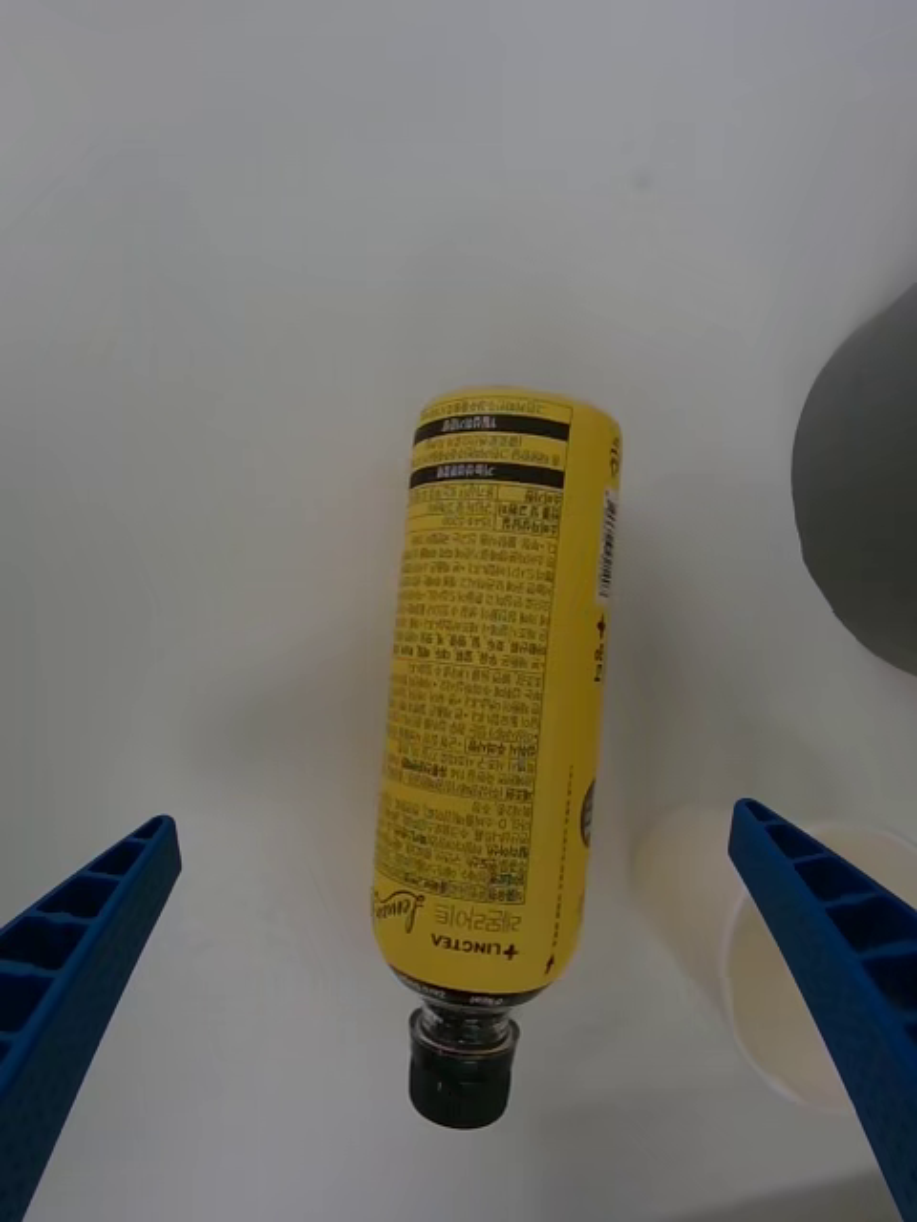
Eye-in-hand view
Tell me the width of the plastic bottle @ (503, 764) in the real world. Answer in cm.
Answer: 6.0 cm
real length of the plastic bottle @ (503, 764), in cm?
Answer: 20.3 cm
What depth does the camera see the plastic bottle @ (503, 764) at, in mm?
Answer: 195 mm
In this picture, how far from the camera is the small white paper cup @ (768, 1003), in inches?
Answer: 7.5 in
